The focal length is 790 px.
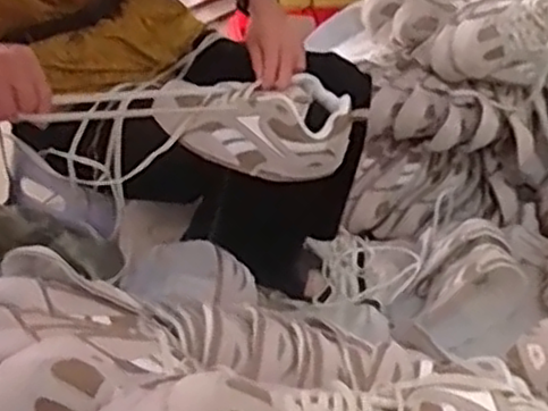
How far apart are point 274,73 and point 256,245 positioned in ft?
0.757

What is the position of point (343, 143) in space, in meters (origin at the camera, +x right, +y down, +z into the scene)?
(0.085, -0.076, 0.964)

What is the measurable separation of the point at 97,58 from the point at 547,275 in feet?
2.494

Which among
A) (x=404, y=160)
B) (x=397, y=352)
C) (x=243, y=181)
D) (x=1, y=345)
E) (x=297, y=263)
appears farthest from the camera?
(x=404, y=160)

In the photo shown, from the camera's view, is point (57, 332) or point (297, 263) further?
point (297, 263)

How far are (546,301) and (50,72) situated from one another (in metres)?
0.812

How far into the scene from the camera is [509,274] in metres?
1.273

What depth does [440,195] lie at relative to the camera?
4.427 ft

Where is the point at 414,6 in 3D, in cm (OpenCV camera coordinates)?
(23.8, -33.7, 133.8)

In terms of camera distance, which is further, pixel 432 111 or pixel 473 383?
pixel 432 111

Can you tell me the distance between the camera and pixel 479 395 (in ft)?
2.035

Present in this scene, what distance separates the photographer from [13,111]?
73.6cm

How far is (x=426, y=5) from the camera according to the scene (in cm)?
133.8

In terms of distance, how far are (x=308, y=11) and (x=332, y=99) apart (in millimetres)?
720

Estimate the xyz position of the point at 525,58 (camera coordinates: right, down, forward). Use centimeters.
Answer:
(39.9, -23.3, 125.5)

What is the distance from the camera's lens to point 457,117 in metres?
1.319

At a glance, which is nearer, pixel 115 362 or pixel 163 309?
pixel 115 362

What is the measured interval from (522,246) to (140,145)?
28.59 inches

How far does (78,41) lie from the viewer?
3.353ft

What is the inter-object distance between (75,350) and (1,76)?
0.857ft

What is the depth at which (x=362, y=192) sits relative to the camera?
54.12 inches

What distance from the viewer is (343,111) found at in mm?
953

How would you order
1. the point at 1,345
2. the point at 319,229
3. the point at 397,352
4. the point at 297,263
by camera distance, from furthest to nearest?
the point at 297,263
the point at 319,229
the point at 397,352
the point at 1,345
